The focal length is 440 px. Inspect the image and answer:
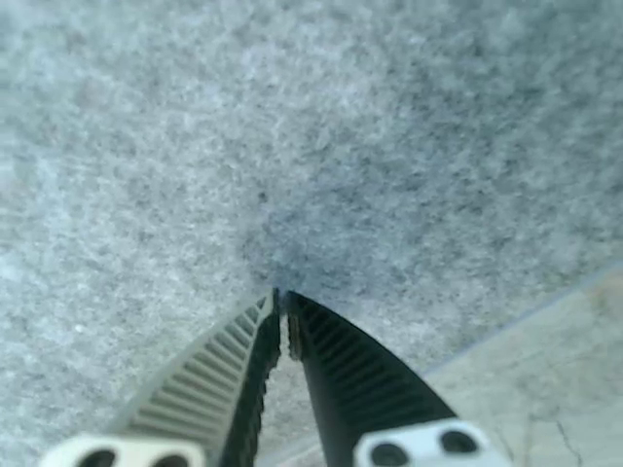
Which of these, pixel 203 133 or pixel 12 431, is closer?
pixel 203 133

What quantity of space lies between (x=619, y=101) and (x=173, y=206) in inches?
3.84

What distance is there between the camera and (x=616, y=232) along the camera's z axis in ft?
0.364

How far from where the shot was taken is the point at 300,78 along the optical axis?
8.5 cm

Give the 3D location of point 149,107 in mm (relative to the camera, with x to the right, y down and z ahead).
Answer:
(-31, -25, 86)

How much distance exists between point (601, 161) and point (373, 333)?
0.071 m

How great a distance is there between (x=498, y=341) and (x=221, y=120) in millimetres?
103

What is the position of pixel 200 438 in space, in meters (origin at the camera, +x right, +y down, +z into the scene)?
(-0.019, 0.035, 0.075)

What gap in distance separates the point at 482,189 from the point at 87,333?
0.109 meters

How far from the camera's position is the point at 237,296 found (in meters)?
0.116

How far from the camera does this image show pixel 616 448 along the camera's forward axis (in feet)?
0.576

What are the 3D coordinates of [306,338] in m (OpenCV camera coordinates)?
(-0.001, 0.025, 0.104)

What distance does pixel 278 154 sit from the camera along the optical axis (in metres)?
0.094

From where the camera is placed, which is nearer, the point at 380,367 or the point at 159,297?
the point at 380,367

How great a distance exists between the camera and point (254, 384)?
0.090 m

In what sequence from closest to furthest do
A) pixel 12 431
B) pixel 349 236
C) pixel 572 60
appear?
pixel 572 60 → pixel 349 236 → pixel 12 431

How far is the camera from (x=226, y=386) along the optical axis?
0.086 m

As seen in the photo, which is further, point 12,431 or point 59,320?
point 12,431

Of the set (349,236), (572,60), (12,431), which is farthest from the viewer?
(12,431)

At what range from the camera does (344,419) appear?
0.265 ft

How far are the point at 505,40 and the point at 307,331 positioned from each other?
7.4 cm

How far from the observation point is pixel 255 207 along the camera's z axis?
10.1 centimetres

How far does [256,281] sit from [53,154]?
0.176 ft
